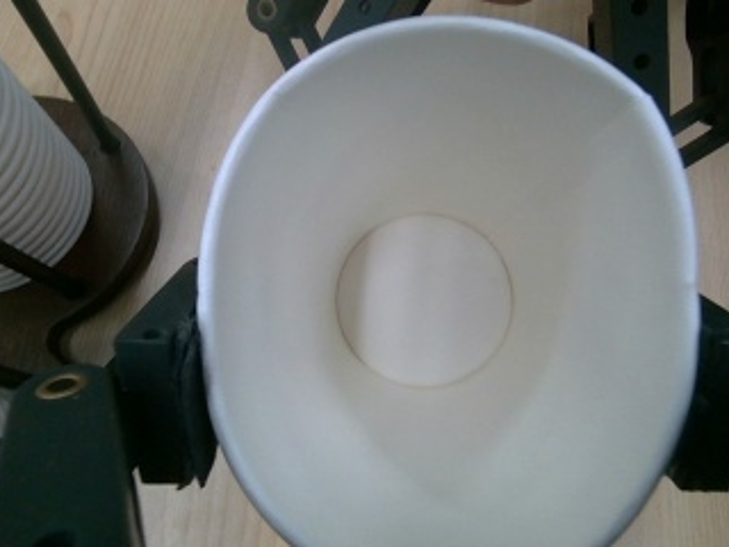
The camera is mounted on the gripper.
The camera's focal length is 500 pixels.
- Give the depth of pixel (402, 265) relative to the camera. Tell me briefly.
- Somewhere near 12.3 cm.
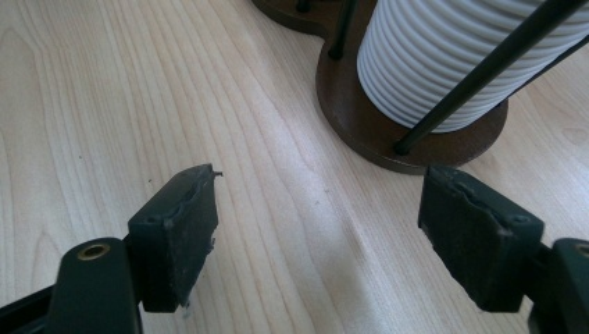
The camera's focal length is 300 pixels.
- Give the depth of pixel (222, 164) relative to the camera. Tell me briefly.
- Somewhere near 15.4 cm.
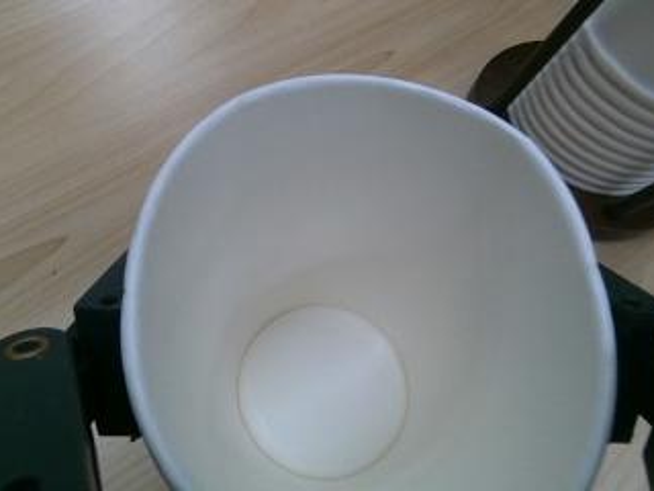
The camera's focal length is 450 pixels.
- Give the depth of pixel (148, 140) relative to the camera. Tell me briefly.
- Somewhere near 18.2 cm.
